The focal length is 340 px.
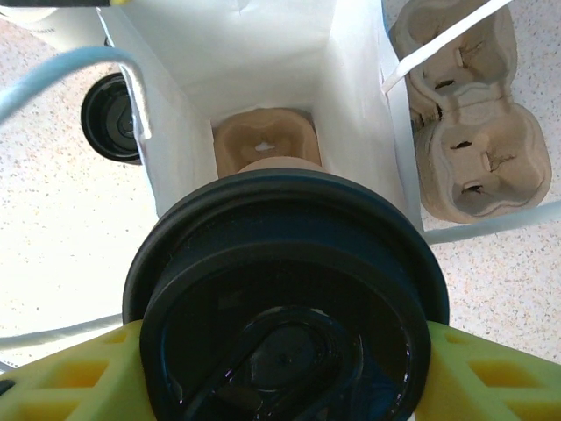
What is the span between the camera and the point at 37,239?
0.40m

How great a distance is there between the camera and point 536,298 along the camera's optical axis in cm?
38.9

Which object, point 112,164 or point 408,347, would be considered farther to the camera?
point 112,164

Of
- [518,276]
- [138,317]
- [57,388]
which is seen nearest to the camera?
[57,388]

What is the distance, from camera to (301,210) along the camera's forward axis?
80mm

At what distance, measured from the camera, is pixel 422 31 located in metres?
0.33

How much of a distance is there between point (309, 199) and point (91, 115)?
35.0cm

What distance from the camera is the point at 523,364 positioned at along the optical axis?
6.9 centimetres

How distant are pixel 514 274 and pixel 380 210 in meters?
0.40

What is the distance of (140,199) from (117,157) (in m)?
0.06

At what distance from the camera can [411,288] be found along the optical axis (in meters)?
0.08

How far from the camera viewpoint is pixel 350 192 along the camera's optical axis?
0.08 m

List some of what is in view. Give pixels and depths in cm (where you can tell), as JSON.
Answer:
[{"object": "loose lid", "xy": [110, 118], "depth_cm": 36.2}, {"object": "coffee", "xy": [285, 298], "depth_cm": 7.9}, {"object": "white paper bag", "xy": [262, 53]}, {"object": "cardboard carrier", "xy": [267, 139], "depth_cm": 37.1}]

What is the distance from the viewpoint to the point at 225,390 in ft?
0.28

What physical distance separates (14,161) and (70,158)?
0.07m

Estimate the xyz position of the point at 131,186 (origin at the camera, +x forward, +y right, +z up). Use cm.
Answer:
(39.8, -17.4, 3.2)

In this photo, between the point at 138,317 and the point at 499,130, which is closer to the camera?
the point at 138,317

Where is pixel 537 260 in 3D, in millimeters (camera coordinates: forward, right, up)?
(390, 294, -53)
